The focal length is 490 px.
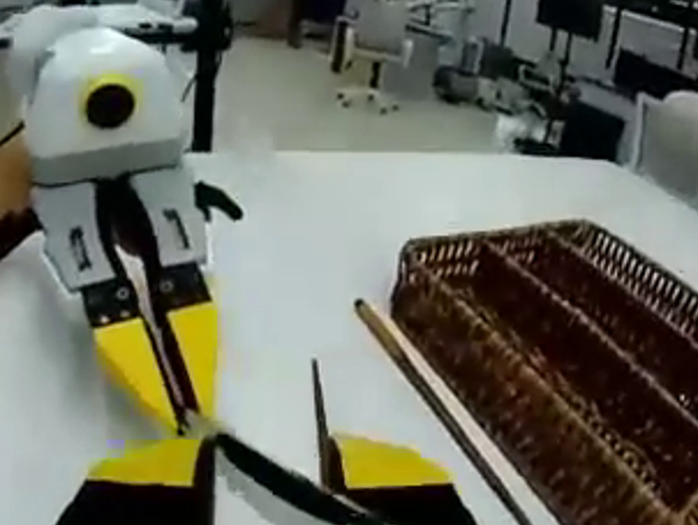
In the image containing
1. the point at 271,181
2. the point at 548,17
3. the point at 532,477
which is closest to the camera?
the point at 532,477

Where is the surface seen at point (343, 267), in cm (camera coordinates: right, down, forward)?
(-0.5, 0.4, 40.1)

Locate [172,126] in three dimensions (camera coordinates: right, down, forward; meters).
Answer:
(-0.083, -0.065, 0.215)

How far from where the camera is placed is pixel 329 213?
0.482 m

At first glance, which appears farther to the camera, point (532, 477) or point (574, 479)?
point (532, 477)

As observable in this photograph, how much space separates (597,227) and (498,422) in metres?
0.280

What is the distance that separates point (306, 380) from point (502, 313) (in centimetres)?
16.6

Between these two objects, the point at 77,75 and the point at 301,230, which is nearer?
the point at 77,75

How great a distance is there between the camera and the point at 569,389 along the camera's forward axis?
1.002 feet

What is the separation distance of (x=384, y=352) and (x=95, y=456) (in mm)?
189

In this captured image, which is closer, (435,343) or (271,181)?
(435,343)

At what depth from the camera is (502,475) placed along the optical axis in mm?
244

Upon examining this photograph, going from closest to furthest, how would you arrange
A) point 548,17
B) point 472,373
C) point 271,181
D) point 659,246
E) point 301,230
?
point 472,373, point 301,230, point 271,181, point 659,246, point 548,17

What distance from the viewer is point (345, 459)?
10.2 cm

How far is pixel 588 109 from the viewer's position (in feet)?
12.606

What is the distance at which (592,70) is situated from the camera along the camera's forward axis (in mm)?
4489

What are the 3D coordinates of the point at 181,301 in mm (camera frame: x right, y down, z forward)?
(-70, 17, 198)

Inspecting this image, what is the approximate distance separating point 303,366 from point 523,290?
0.170 m

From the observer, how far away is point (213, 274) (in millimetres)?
357

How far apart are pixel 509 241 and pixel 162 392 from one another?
31.2cm

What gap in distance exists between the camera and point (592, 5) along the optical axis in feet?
10.890

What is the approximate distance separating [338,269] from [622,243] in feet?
0.930

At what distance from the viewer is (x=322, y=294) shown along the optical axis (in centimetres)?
36.3
